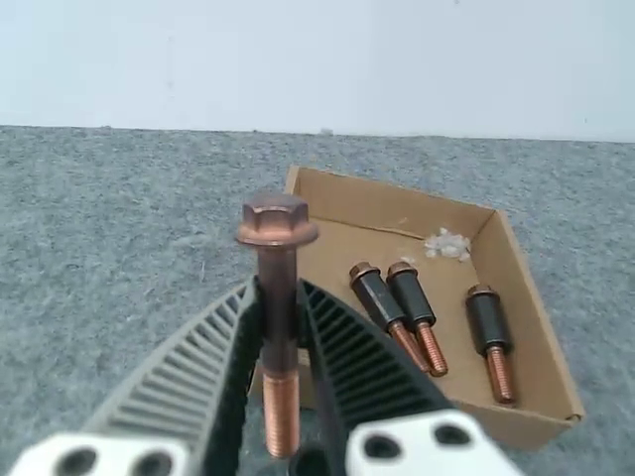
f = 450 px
Depth estimate for the box at pixel (397, 198), please. In centimeters, please. Number only.
31.7
the bolt at pixel (277, 239) vs the spot at pixel (287, 128), which is further away
spot at pixel (287, 128)
Can you tell me which is farther away, the spot at pixel (372, 33) or the spot at pixel (35, 276)?
spot at pixel (372, 33)
Quick sanity check: the spot at pixel (354, 142) more than 100 centimeters out from the camera?
no
Give me the range from the camera to the spot at pixel (14, 384). In centimeters, please. Number only.
20.3
Is the spot at pixel (342, 146) nearer to the camera than the spot at pixel (382, 289), or the other way round?
spot at pixel (382, 289)
